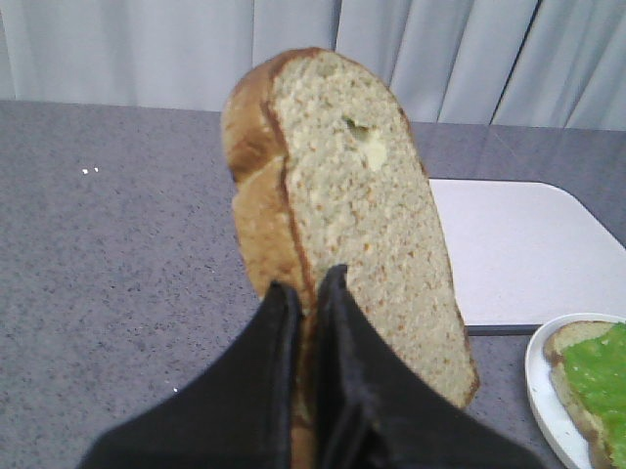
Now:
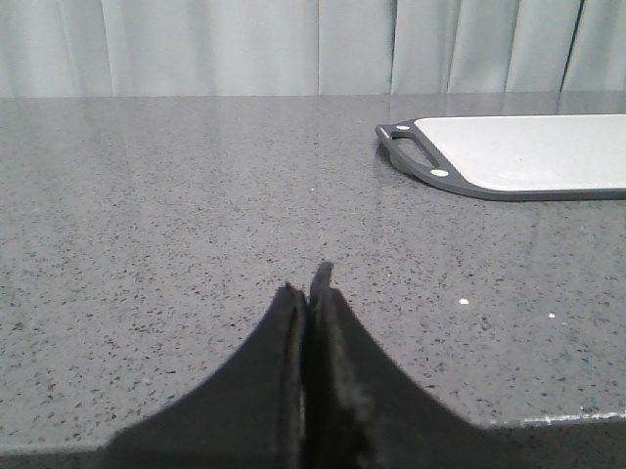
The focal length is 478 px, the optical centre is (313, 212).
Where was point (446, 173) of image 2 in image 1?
hidden
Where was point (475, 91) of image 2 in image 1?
[409, 117]
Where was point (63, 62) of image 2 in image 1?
out of view
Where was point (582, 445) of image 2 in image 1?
out of view
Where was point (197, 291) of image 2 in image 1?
out of view
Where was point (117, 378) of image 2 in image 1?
out of view
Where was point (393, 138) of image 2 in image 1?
hidden
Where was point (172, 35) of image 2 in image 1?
[85, 38]
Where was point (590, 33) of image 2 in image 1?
[525, 71]
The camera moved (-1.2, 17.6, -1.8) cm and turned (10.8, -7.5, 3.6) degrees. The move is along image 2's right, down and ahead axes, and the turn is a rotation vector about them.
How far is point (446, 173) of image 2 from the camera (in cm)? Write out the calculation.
Same point in image 1: hidden, so can't triangulate
Depth by eye: about 41.6 cm
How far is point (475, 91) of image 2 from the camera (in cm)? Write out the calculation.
Same point in image 1: (409, 117)
Lens distortion: small
Corrected for the turn = (409, 117) rotated by (-10.8, 7.5, -3.6) degrees = (470, 199)
Shift in y = 199 - 91 = 108 px
Pixels from centre = 199 - 212 = -13 px
Depth = (focal length * move down - pixels from centre * move ahead) / shift = (478 * 17.6 - (-13) * (-1.8)) / 108 = (8412.8 - 23.4) / 108 = 8389.4 / 108 = 77.7 cm
